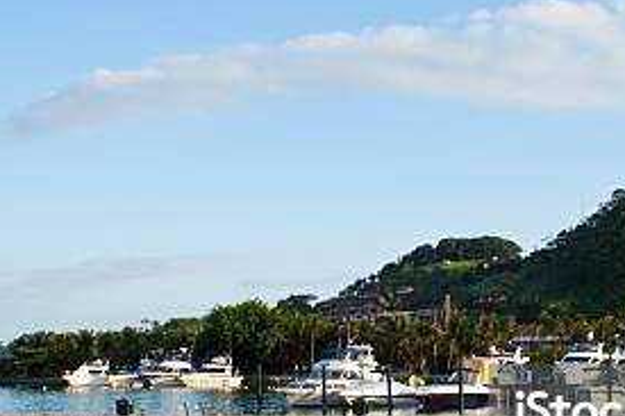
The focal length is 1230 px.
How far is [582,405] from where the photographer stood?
136 ft

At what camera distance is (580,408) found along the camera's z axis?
1657 inches

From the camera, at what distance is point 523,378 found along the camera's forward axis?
48736mm

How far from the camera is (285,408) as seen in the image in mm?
75514

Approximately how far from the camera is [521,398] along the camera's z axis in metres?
40.9

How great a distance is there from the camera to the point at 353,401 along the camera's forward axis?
56.0 meters
